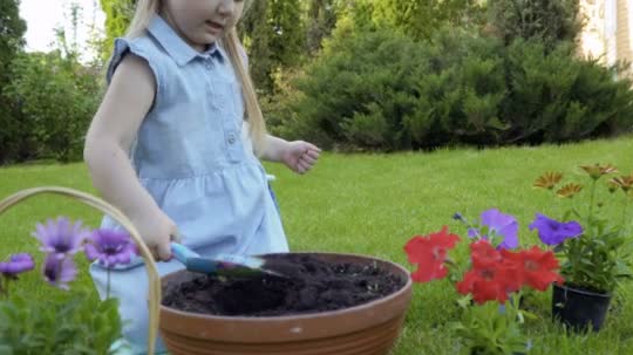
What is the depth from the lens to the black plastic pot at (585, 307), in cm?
188.8
